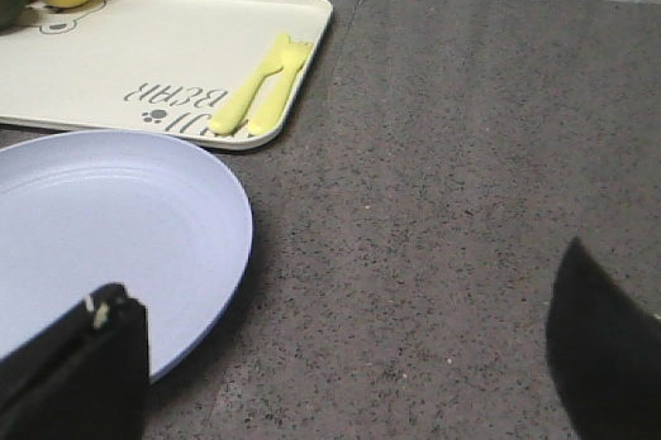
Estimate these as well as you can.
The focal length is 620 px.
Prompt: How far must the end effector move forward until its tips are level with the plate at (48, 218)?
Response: 10.7 inches.

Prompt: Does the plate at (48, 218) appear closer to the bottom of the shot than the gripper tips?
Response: No.

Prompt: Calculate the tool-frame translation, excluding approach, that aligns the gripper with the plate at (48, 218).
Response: Go 7.5 inches to the left and 4.5 inches down.

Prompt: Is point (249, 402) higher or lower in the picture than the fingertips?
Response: Point (249, 402) is lower in the picture.

